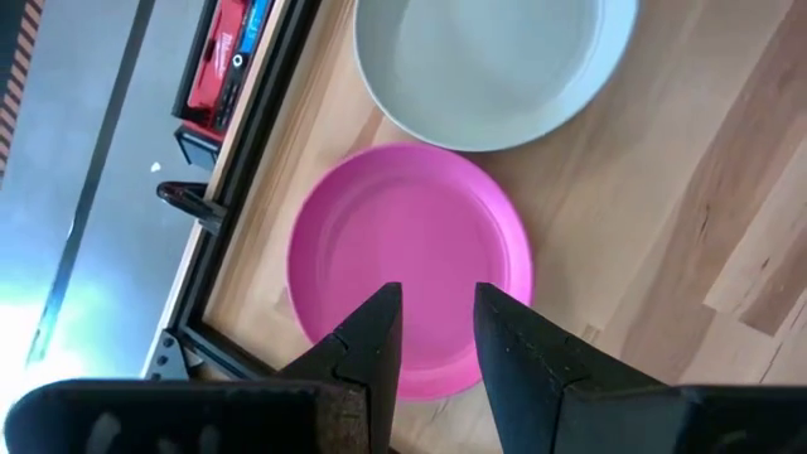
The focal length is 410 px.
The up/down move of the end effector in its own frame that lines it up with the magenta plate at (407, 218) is 2 in down.
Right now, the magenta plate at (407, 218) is 9 in from the gripper tips.
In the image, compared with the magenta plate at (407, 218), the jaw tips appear lower.
